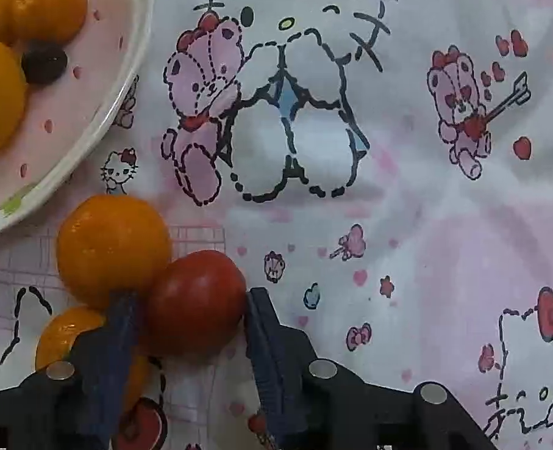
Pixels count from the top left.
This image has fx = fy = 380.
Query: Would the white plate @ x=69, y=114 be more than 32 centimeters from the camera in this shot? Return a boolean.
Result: false
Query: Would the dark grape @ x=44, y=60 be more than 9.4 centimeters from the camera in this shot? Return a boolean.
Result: true
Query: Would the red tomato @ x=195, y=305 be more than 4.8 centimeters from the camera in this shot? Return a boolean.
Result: true
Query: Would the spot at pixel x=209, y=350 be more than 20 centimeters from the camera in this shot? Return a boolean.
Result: false
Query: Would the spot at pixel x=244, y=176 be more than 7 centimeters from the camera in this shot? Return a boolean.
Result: true
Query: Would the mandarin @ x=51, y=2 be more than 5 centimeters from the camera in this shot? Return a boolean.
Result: true
